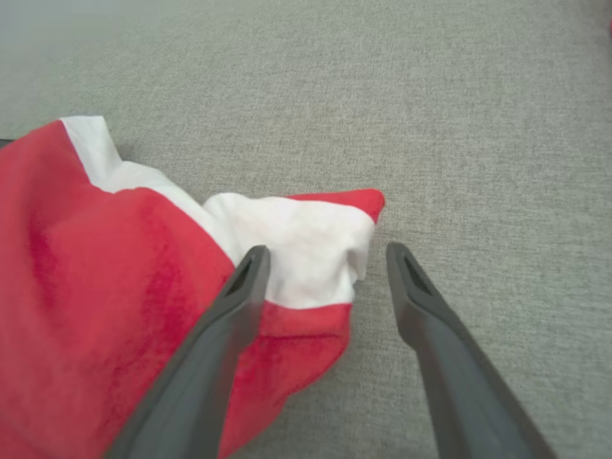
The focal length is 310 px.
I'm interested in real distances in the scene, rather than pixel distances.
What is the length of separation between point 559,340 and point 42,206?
0.200m

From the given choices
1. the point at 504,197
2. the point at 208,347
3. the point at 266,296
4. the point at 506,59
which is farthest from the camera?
the point at 506,59

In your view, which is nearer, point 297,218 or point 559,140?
point 297,218

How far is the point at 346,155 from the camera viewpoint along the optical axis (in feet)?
0.512

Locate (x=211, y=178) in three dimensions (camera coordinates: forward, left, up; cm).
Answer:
(16.8, 5.0, 2.7)

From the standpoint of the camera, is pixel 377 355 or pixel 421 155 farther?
pixel 421 155

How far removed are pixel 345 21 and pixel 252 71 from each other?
0.076m

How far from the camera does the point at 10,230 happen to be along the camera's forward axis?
115 mm

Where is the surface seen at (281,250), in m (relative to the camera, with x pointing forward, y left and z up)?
(0.105, 0.008, -0.007)

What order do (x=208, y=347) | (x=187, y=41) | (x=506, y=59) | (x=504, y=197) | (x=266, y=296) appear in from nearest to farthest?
(x=208, y=347), (x=266, y=296), (x=504, y=197), (x=506, y=59), (x=187, y=41)

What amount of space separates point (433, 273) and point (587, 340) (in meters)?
0.054

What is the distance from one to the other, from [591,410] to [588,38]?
0.193 meters

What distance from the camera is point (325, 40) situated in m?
0.209

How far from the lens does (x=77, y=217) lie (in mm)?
126

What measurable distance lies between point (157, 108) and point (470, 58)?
0.196 metres

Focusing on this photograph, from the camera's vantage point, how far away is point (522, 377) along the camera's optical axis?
0.329 feet

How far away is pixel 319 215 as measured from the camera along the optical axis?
0.106m

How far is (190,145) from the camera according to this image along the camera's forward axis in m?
0.184

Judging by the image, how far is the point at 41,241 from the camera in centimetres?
11.8

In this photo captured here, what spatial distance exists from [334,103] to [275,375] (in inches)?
5.58

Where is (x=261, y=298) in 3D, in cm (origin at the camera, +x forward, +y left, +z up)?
(8.9, 1.3, -2.0)

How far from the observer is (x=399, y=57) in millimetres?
184

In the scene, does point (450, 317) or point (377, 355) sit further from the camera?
point (377, 355)
